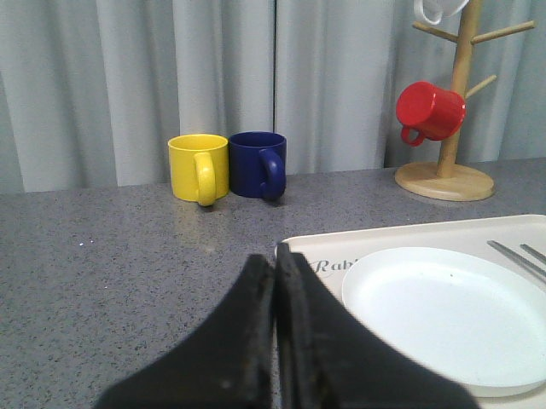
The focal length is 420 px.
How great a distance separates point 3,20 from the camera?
56.5 centimetres

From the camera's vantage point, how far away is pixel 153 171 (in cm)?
68.7

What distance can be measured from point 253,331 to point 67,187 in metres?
0.680

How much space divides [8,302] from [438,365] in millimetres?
389

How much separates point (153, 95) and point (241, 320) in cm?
62.6

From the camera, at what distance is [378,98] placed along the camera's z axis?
0.695 m

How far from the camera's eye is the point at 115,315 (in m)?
0.385

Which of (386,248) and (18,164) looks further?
(18,164)

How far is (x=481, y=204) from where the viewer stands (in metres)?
0.605

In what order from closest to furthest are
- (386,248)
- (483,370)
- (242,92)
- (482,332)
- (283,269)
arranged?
(283,269)
(483,370)
(482,332)
(386,248)
(242,92)

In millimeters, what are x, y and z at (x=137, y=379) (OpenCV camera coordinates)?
(-20, 28, 61)

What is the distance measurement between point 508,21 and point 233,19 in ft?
1.482

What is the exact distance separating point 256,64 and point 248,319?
23.93 inches

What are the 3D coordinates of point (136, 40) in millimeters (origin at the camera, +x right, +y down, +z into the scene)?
(-201, -213, 618)

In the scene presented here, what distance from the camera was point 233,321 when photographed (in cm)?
8.1

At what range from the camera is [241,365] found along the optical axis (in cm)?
6.5

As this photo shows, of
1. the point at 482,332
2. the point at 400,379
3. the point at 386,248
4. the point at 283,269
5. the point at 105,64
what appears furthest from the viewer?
the point at 105,64

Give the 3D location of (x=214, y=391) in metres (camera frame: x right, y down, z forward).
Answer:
(-0.008, 0.028, 0.058)

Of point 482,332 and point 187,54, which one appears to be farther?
point 187,54

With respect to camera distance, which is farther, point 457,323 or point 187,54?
point 187,54

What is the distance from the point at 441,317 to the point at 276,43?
0.457 metres

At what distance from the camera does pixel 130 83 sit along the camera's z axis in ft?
2.068

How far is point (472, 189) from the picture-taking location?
0.629 metres
